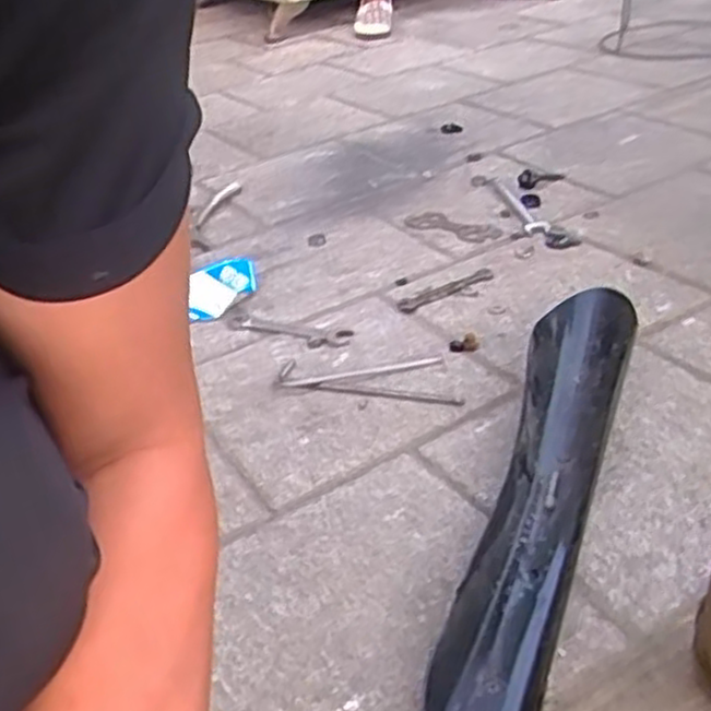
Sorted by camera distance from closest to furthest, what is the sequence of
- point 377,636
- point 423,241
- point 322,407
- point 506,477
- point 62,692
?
point 62,692 < point 377,636 < point 506,477 < point 322,407 < point 423,241

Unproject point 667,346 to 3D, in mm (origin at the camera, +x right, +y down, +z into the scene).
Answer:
(287, -8, 774)

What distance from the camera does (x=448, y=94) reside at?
1475mm

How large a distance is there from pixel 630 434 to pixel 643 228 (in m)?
0.39

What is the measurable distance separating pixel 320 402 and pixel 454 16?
1423mm

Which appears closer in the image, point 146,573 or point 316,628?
point 146,573

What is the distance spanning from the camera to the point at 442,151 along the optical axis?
4.145 feet

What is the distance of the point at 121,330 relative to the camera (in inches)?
12.49

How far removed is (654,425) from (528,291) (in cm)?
25.8

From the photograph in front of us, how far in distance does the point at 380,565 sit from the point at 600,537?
0.15m

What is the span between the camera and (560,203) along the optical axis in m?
1.07

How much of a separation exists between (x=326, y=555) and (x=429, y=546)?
0.07 metres

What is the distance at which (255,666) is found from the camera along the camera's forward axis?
531 millimetres

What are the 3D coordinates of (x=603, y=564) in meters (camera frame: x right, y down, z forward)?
(0.165, 0.139, 0.558)

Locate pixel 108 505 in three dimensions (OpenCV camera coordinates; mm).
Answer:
(-96, 58, 331)

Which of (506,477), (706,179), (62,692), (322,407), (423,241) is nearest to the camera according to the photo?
(62,692)

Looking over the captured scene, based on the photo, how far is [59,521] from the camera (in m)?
0.28

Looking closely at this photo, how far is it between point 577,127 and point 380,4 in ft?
2.81

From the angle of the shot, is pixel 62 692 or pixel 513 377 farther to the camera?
pixel 513 377

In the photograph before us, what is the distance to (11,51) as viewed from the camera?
251 mm

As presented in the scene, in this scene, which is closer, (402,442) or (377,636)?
(377,636)

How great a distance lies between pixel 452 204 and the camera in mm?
1102

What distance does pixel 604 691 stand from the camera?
47.9cm
